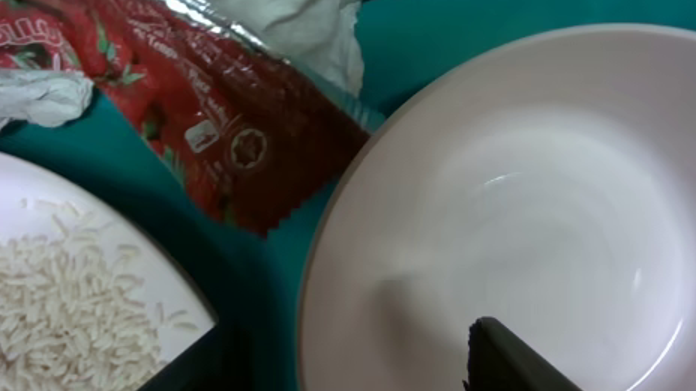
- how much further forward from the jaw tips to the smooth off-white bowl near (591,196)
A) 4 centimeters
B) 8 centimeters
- A)
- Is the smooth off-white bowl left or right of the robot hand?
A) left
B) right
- B)
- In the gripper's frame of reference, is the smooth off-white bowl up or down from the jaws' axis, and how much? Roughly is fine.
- Up: 1 centimeter.
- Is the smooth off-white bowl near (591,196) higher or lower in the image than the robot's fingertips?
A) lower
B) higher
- B)
